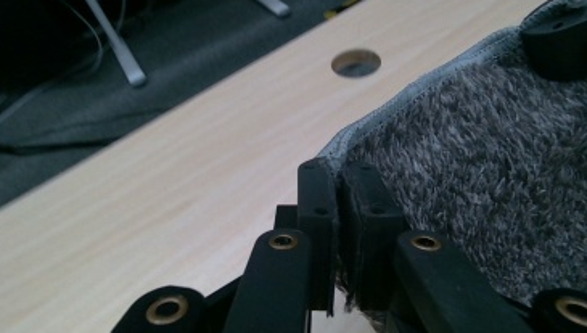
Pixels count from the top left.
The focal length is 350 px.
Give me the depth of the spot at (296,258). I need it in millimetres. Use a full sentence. From the viewpoint of this photo, the spot at (296,258) is 66 mm away.
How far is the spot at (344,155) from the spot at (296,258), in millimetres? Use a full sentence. A straight line from the spot at (344,155) to the spot at (296,258) would be 40 mm long.
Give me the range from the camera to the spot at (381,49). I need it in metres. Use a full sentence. In camera coordinates, the spot at (381,49) has a depth of 0.363 m.
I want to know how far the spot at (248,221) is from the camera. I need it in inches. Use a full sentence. The spot at (248,221) is at a depth of 10.1 in.
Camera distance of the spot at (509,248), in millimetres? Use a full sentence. The camera is separated from the spot at (509,248) by 95 mm.
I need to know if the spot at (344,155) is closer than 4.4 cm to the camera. no
